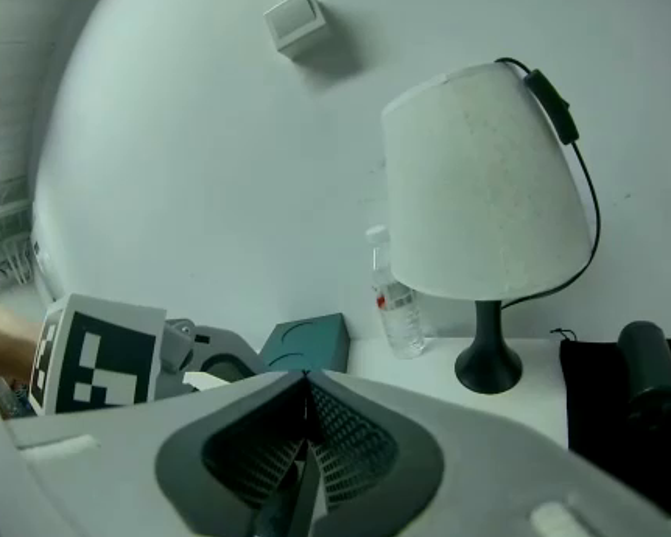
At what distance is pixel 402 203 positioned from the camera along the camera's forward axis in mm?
207

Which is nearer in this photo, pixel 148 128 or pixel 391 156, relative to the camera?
pixel 391 156

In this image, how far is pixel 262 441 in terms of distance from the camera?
7.4cm

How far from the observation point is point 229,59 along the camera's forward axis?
327mm

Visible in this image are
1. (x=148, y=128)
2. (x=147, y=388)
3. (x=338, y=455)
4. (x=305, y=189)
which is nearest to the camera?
(x=338, y=455)

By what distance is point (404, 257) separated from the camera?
22.2cm

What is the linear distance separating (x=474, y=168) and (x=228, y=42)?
19.73 inches

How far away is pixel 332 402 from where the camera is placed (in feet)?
0.284

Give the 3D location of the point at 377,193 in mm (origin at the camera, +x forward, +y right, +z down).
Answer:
(362, 68, -118)

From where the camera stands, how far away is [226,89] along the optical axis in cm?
35.4

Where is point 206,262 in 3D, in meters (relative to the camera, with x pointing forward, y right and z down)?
(0.543, -0.326, -0.013)

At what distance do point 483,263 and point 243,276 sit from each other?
0.480 meters

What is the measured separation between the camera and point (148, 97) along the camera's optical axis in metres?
0.406

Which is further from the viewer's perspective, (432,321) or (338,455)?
(432,321)

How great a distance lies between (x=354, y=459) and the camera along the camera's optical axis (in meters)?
0.075

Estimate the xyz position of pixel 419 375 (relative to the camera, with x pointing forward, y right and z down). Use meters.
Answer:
(0.354, 0.135, 0.171)

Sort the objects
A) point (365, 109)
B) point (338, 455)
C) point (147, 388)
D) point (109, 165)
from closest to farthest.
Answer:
point (338, 455) → point (147, 388) → point (365, 109) → point (109, 165)

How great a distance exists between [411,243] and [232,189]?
38.7cm

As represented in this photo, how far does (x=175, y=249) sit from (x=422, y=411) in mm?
696

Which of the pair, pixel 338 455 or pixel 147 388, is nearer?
pixel 338 455

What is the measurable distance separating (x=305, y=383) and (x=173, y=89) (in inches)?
25.54

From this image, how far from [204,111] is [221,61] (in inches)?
4.29

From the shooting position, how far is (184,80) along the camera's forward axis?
0.366 m
